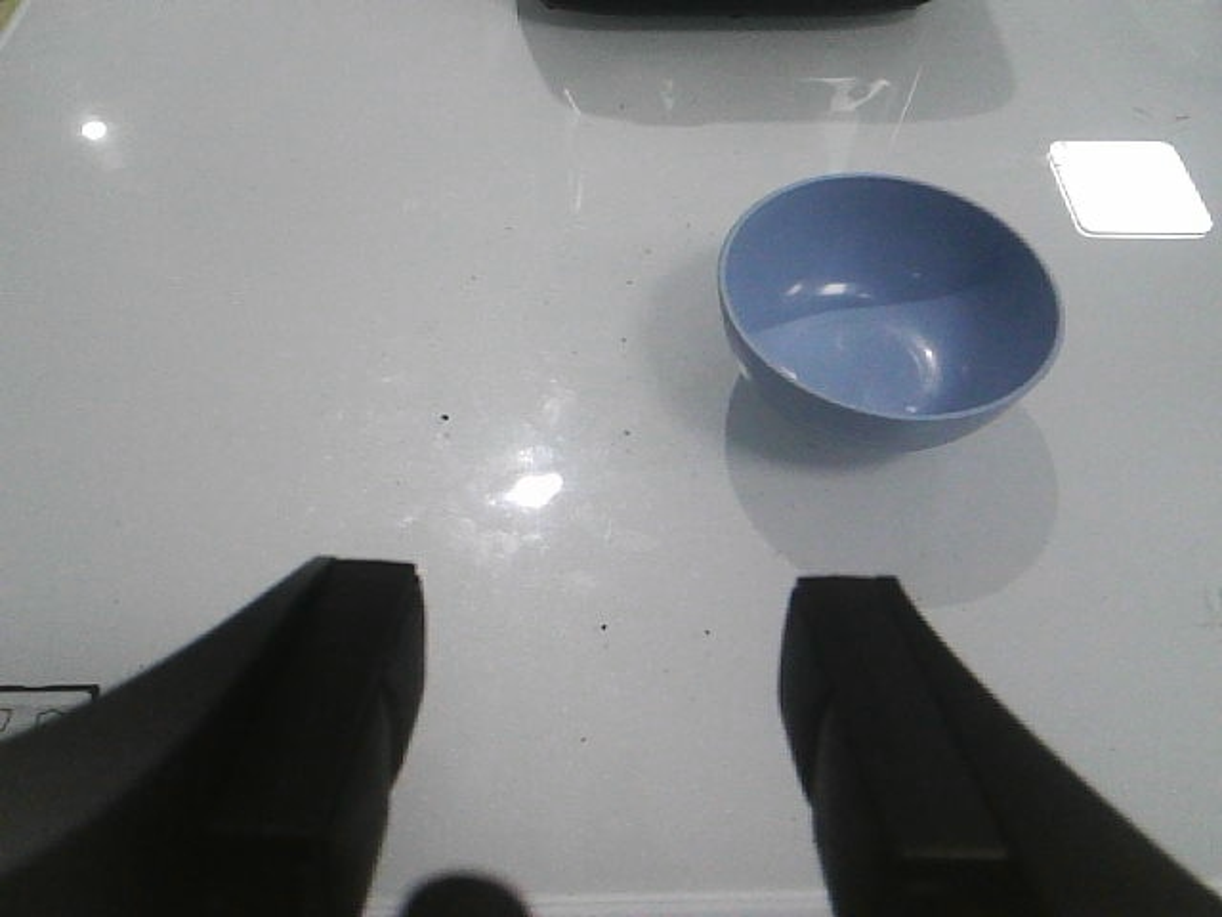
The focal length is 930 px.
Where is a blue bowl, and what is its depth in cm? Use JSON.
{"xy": [892, 316], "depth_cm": 43.0}
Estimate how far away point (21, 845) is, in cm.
6.2
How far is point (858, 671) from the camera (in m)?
0.09
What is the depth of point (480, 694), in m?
0.33
